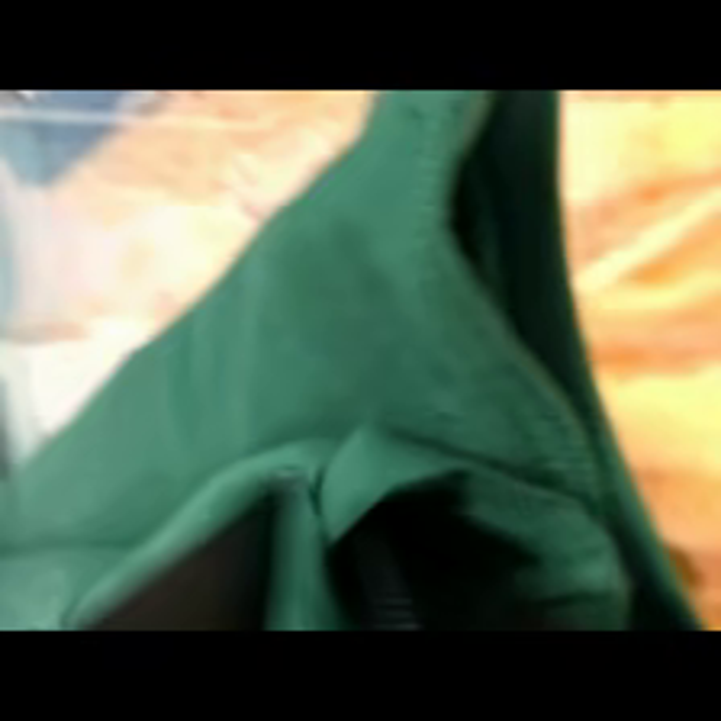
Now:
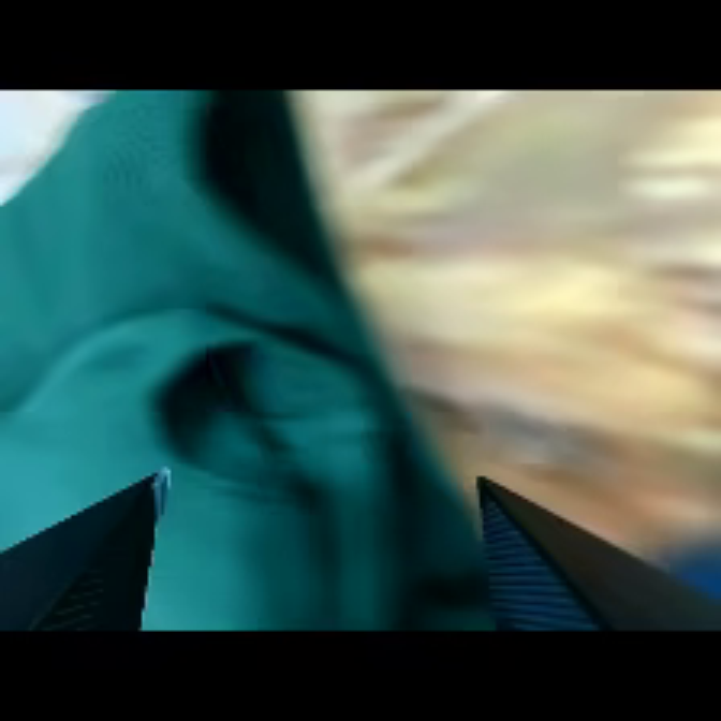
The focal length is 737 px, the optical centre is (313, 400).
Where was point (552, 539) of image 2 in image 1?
on the gripper
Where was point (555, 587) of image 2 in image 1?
on the gripper
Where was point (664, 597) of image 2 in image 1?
on the gripper
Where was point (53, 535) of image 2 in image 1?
on the gripper
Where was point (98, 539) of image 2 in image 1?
on the gripper
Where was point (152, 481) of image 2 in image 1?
on the gripper
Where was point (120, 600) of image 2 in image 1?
on the gripper
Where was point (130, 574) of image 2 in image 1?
on the gripper
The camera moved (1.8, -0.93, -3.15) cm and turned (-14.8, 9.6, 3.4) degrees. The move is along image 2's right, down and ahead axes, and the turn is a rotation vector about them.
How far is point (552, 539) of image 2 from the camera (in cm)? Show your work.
In image 1: it moves with the camera, so can't triangulate
Estimated depth ≈ 16.0 cm
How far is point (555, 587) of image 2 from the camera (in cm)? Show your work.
In image 1: it moves with the camera, so can't triangulate
Estimated depth ≈ 15.0 cm
